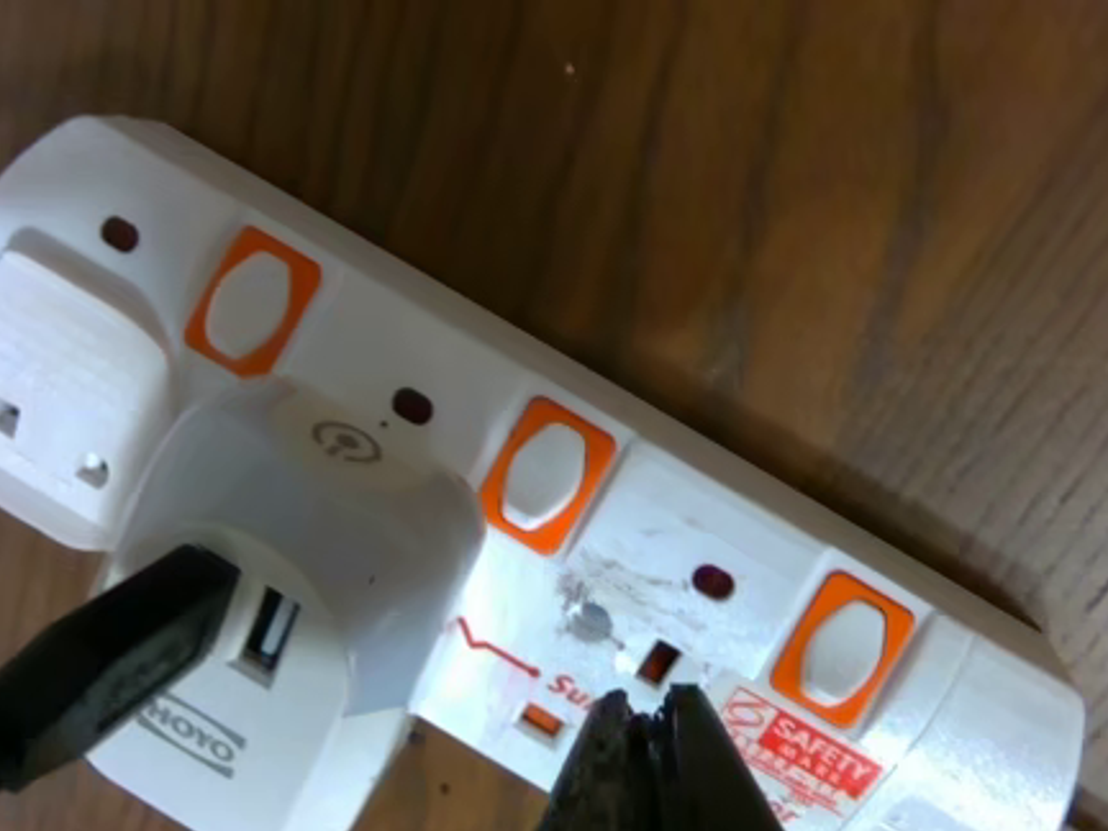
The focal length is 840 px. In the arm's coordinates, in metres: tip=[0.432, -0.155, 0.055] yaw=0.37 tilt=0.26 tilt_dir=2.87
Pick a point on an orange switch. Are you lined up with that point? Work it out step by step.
Orange switch: pixel (839, 657)
Going straight down, the gripper lands at: (676, 610)
Offset right in the image ≈ 0.026 m
Offset up in the image ≈ -0.007 m
Image right, in the arm's axes = (cos(yaw), sin(yaw)) = (cos(0.37), sin(0.37)) = (0.932, 0.362)
Image up, in the arm's axes = (-sin(yaw), cos(yaw)) = (-0.362, 0.932)
Move = offset right × image right + offset up × image up = 0.026 × (0.932, 0.362) + (-0.007) × (-0.362, 0.932) = (0.027, 0.003) m
Target = tip + move = (0.432, -0.155) + (0.027, 0.003) = (0.459, -0.152) m
Distance to move = √(0.027² + 0.003²) = 0.027 m
Lined up (within 0.02 m)? 0.027 ≥ 0.02, so no
